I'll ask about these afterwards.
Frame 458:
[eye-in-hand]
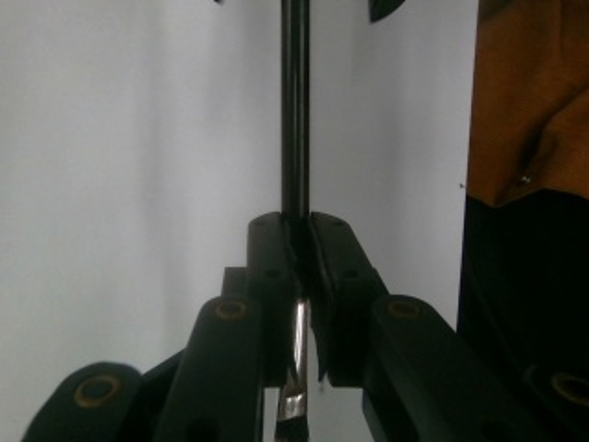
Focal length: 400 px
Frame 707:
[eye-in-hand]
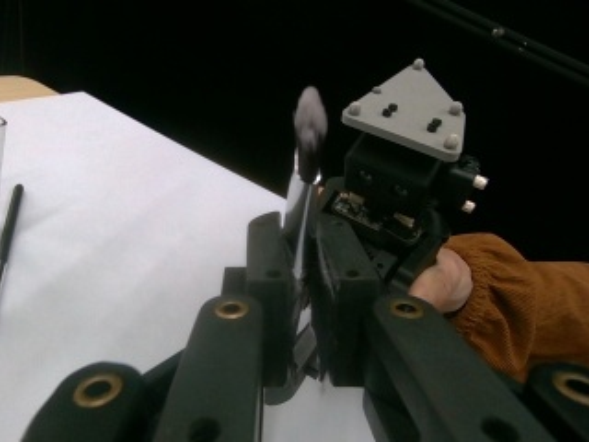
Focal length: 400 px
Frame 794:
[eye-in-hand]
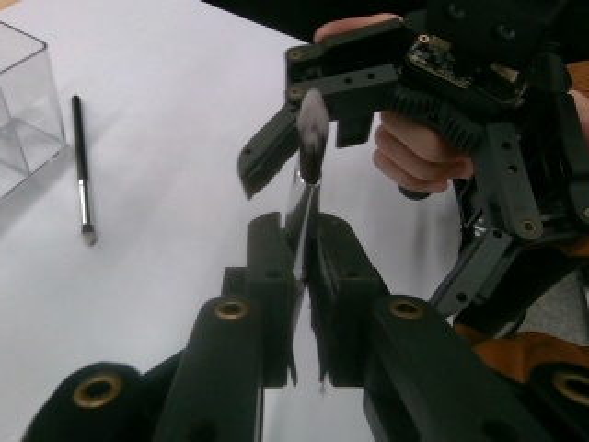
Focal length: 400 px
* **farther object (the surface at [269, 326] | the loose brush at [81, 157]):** loose brush at [81, 157]
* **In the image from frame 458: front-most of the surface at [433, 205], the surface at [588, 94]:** surface at [433, 205]
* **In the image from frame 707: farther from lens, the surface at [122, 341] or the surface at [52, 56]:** surface at [52, 56]
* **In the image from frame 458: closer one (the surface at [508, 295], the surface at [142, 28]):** surface at [142, 28]
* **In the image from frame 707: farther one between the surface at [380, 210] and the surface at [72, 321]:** surface at [72, 321]
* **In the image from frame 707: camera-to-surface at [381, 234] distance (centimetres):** 20.5
